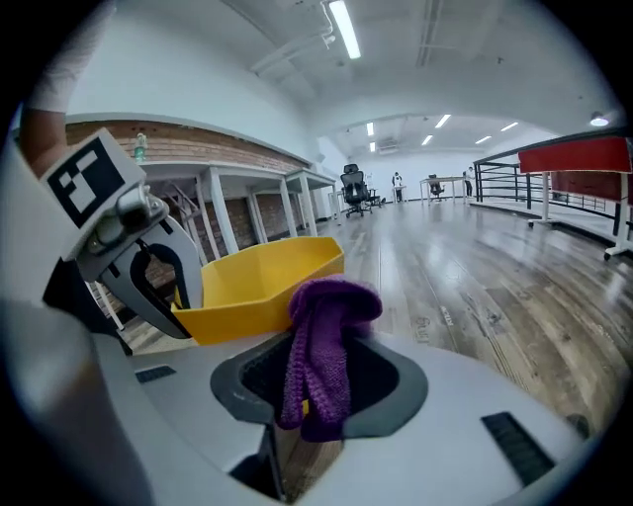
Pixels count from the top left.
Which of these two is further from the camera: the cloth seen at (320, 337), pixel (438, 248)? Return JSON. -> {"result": "pixel (438, 248)"}
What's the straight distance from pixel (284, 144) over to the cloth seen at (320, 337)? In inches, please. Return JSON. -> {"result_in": 115.4}
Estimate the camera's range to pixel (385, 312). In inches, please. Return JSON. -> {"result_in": 17.1}
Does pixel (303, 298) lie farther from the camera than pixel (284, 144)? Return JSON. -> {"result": false}
